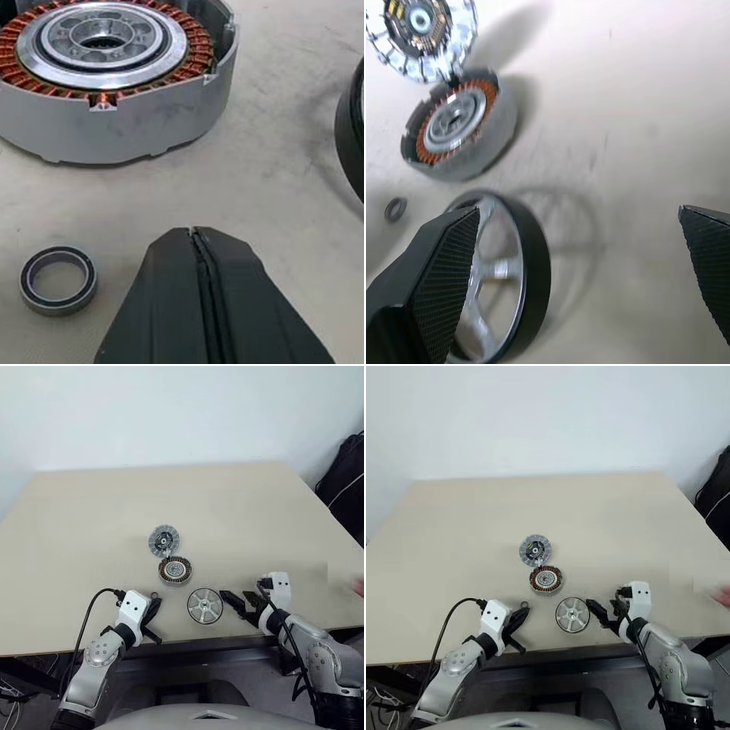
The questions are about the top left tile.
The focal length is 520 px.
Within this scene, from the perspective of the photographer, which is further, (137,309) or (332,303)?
(332,303)

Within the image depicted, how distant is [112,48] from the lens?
0.178 meters

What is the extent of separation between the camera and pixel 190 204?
161 mm

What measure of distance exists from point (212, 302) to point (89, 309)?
67 mm

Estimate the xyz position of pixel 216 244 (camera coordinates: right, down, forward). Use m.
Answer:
(0.005, 0.010, 0.085)

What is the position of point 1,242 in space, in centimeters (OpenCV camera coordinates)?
(-5.2, 1.7, 14.4)

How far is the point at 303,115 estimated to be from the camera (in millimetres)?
195

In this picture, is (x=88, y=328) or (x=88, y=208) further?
(x=88, y=208)

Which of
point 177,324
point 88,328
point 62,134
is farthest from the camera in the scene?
point 62,134

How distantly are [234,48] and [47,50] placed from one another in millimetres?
62

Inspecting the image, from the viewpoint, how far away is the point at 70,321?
12.7 centimetres

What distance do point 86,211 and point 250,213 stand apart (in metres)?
0.050

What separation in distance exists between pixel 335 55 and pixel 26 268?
0.520 feet

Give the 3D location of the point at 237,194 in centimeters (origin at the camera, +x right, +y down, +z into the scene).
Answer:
(1.7, 0.4, 16.7)

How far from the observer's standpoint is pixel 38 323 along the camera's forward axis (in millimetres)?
126

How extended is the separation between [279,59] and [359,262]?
103 mm

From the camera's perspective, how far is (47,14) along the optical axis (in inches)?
7.55

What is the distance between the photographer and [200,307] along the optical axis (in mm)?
69

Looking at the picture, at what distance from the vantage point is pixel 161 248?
86mm

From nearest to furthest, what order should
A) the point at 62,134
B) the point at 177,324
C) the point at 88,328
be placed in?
the point at 177,324, the point at 88,328, the point at 62,134

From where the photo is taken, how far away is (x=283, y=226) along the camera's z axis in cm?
15.8

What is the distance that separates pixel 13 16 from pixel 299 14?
13.1 centimetres

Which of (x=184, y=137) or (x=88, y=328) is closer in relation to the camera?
(x=88, y=328)
